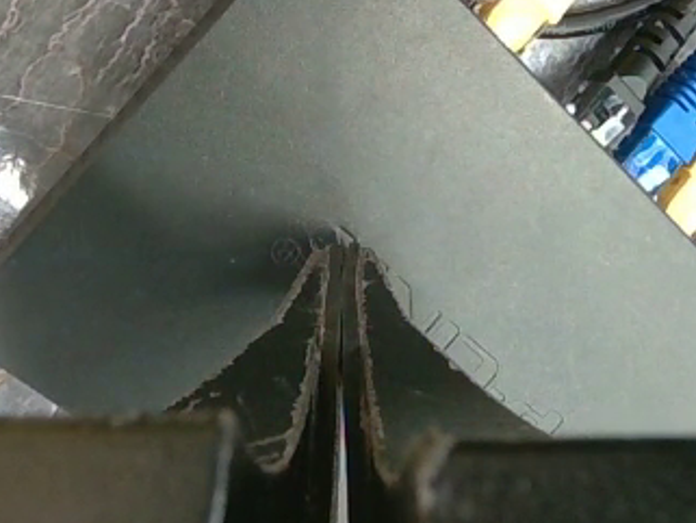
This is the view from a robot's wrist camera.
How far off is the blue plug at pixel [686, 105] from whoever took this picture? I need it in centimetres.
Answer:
Roughly 17.3cm
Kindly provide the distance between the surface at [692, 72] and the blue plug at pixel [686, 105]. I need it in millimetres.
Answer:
Roughly 7mm
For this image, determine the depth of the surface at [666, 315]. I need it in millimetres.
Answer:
Roughly 176mm
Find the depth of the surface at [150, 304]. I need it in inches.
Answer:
Roughly 5.8in
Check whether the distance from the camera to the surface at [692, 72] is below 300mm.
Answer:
Yes
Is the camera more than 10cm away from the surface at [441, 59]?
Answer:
Yes
